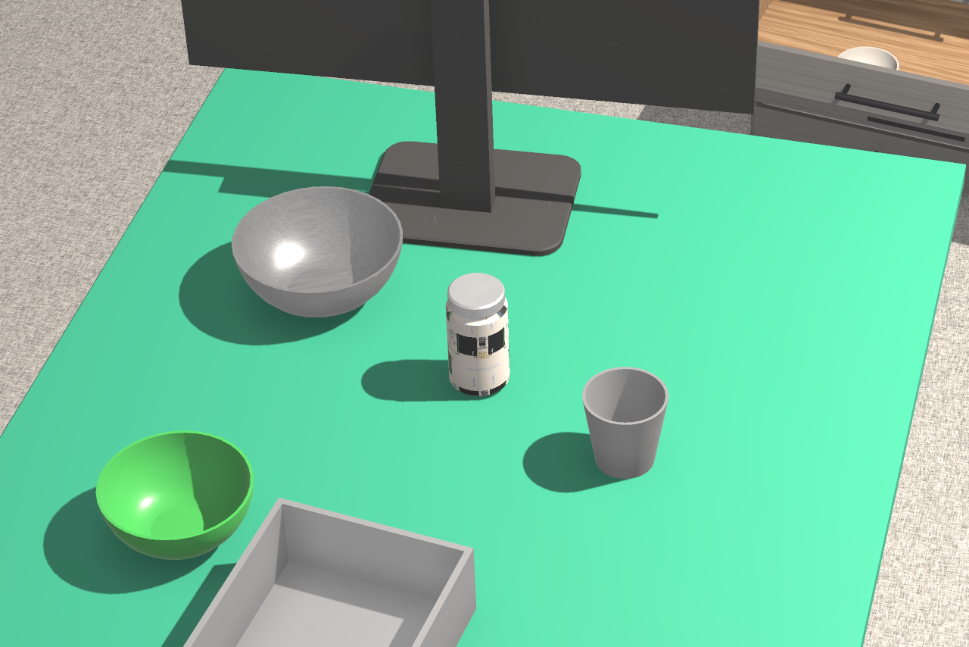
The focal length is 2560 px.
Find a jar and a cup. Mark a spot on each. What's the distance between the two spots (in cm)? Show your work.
Jar: pixel (478, 334), depth ≈ 247.0 cm
Cup: pixel (624, 419), depth ≈ 246.2 cm
Gap in the image plane ≈ 16.3 cm
Depth gap = 247.0 - 246.2 = 0.8 cm
Total distance = √(gap in the image plane² + depth gap²) = √(16.3² + 0.8²) = 16.3 cm
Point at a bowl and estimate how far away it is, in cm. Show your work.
Location: (318, 249)
Opposite edges: (232, 251), (400, 251)
Size in the image = 400 - 232 = 168 px
Actual size ≈ 17.1 cm
Depth = focal length × actual size / size in the image = 2560 × 17.1 / 168 = 260.6 cm
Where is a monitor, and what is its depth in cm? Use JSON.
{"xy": [480, 62], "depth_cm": 261.4}
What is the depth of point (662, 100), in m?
2.633
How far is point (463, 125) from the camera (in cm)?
267.0
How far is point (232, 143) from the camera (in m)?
2.864
